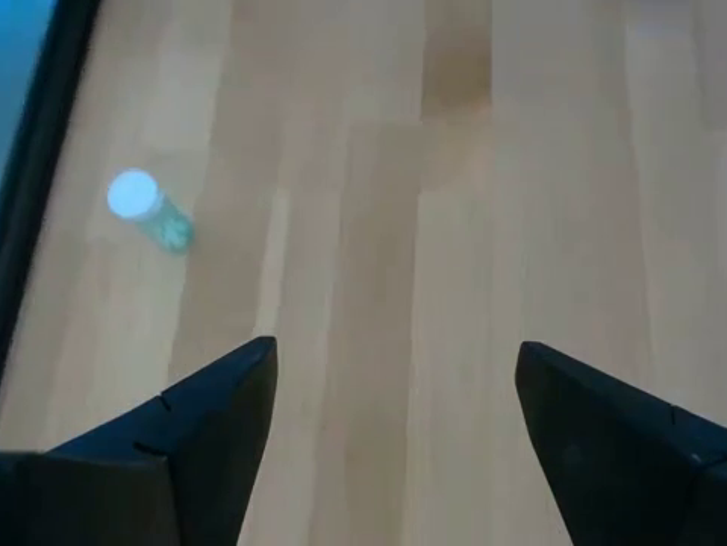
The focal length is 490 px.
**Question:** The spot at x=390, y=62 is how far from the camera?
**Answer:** 34.5 centimeters

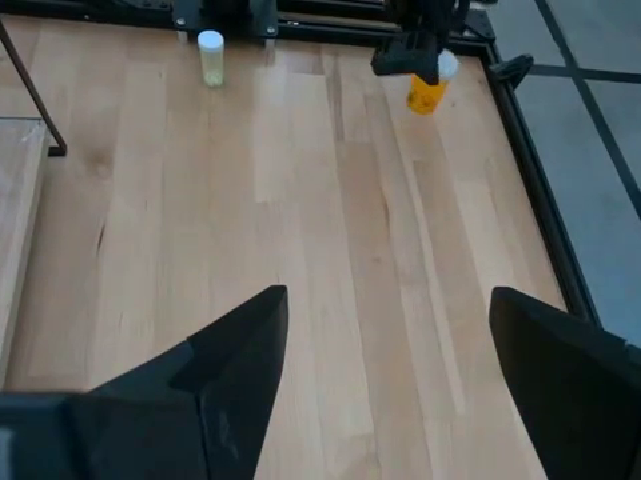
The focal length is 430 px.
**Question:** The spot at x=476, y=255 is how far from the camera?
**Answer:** 47.6 centimeters

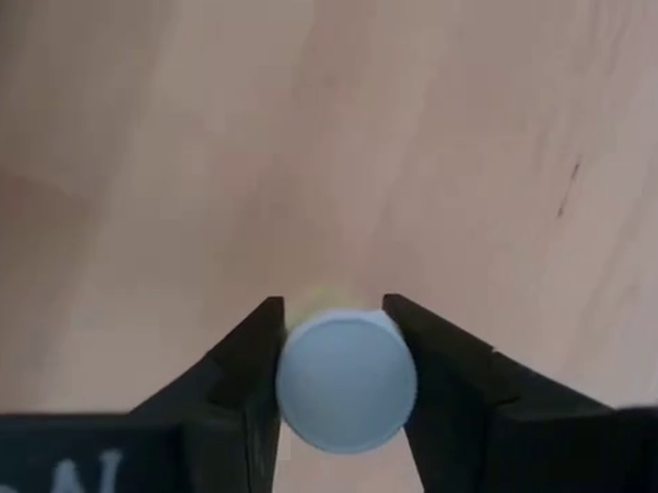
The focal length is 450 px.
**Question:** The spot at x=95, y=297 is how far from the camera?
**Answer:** 15.0 centimeters

